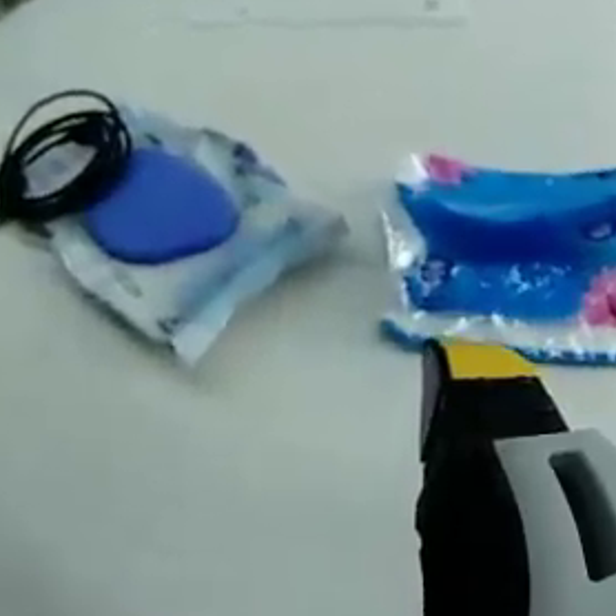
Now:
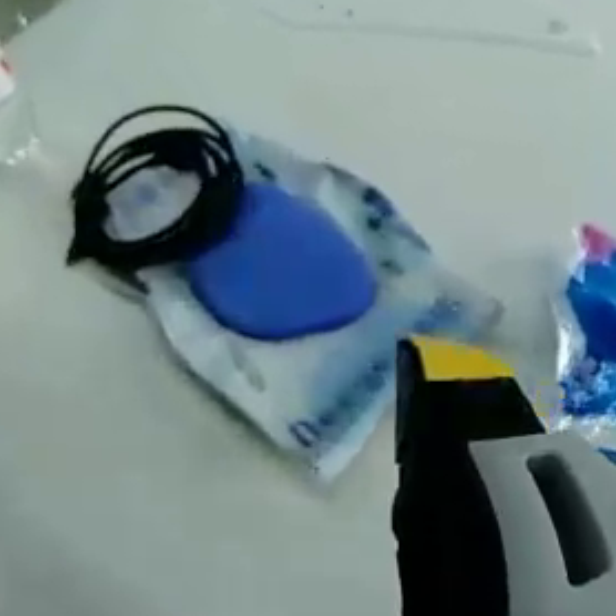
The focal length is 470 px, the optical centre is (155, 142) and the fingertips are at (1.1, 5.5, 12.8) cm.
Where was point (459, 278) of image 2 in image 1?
[309, 201]
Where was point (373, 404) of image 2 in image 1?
[226, 295]
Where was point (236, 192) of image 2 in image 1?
[125, 155]
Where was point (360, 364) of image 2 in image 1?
[219, 271]
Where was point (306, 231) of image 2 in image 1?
[184, 181]
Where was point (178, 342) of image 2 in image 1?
[75, 270]
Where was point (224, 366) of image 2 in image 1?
[109, 282]
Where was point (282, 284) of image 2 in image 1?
[160, 221]
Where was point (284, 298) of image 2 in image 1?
[161, 230]
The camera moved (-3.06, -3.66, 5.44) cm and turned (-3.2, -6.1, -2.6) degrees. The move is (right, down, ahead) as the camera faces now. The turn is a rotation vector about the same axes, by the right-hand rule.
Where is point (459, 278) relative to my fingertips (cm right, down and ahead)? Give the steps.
Match in image 1: (309, 201)
Lens distortion: too large to triangulate
Depth by eye ≈ 16.6 cm
Right of the camera ≈ 13.1 cm
Down from the camera ≈ 5.9 cm
Offset = (right, down, depth) - fingertips = (13.1, 5.9, 16.6) - (1.1, 5.5, 12.8) = (12.0, 0.4, 3.8) cm
Between the fingers? no
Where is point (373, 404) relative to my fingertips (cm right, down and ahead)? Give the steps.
Match in image 1: (226, 295)
Lens distortion: too large to triangulate
Depth by eye ≈ 13.4 cm
Right of the camera ≈ 7.7 cm
Down from the camera ≈ 9.3 cm
Offset = (right, down, depth) - fingertips = (7.7, 9.3, 13.4) - (1.1, 5.5, 12.8) = (6.6, 3.8, 0.6) cm
Between the fingers? no
